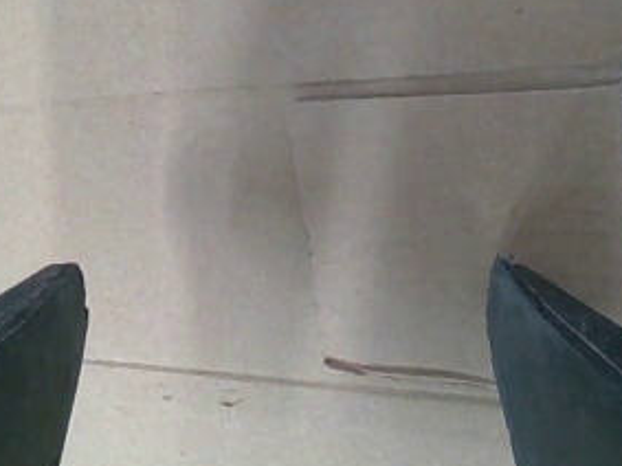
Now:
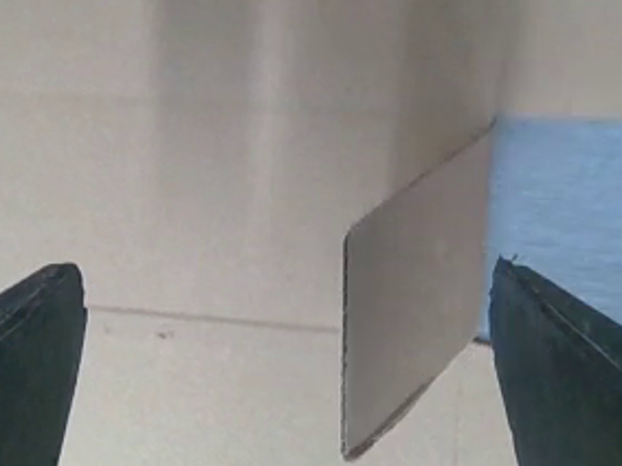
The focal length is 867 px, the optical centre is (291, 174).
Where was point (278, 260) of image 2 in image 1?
[299, 350]
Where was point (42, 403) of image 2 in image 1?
on the gripper
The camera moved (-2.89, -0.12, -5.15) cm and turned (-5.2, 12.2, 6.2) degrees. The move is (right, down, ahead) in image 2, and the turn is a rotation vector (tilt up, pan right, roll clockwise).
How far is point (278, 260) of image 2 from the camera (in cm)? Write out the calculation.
In image 1: (299, 350)
Lens distortion: small
Without the rotation = (299, 350) rotated by (5.2, -12.2, -6.2) degrees = (128, 280)
Parallax in x = 128 - 278 = -150 px
Pixels from centre = 128 - 291 = -163 px
Depth = (focal length * move right - pixels from centre * move ahead) / parallax = (867 * (-2.89) - (-163) * (-5.15)) / (-150) = (-2505.63 - 839.45) / (-150) = -3345.08 / (-150) = 22.3 cm
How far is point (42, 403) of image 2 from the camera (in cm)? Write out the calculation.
In image 1: it moves with the camera, so can't triangulate
Depth ≈ 12.8 cm
